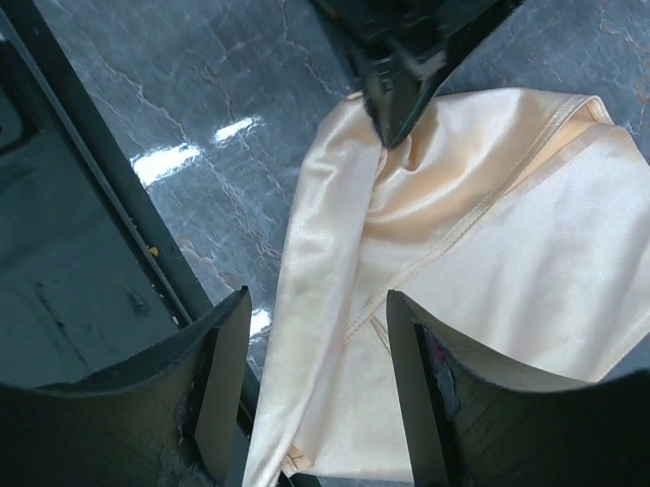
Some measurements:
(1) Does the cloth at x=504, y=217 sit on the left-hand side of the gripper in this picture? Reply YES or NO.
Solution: NO.
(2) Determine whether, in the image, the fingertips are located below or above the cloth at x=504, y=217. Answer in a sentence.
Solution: In the image, the fingertips are below the cloth at x=504, y=217.
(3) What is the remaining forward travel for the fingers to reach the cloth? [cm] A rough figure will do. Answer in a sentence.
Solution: The forward distance from the fingertips along the gripper's pointing direction to the cloth is 9 cm.
